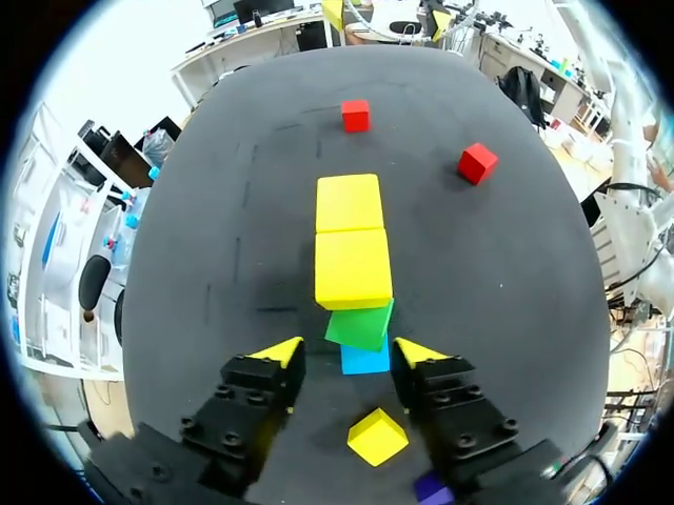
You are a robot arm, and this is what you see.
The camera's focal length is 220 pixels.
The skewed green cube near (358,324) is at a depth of 11 cm.
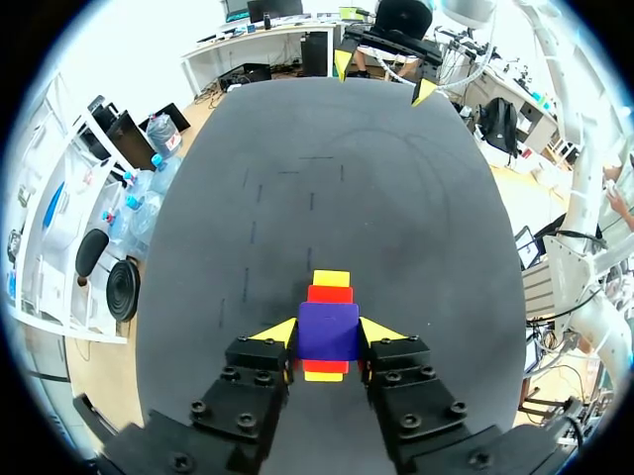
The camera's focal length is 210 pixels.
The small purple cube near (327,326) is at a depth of 10 cm.
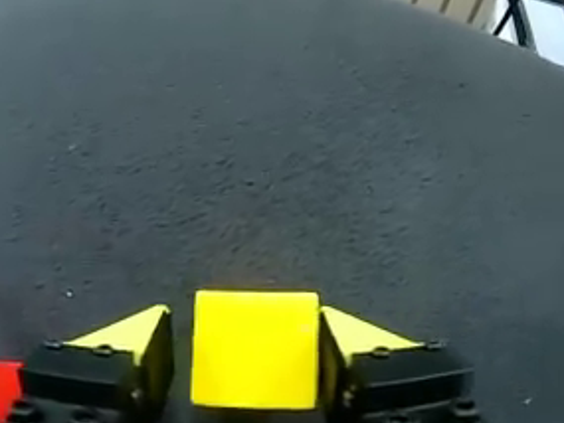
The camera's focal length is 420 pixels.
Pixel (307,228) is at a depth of 14 cm.
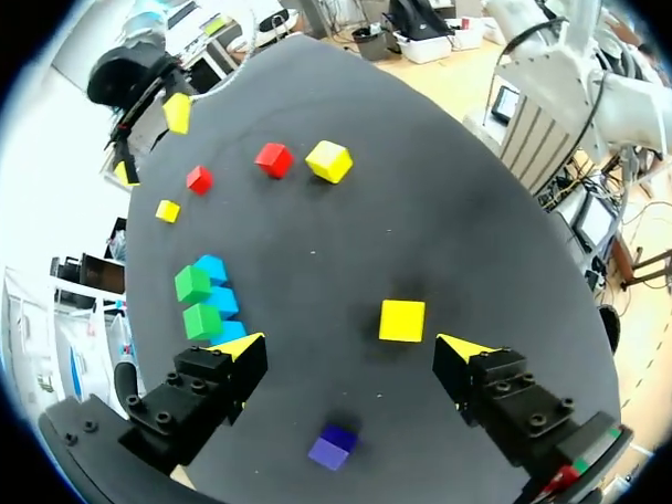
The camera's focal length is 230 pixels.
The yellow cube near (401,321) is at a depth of 16 cm.
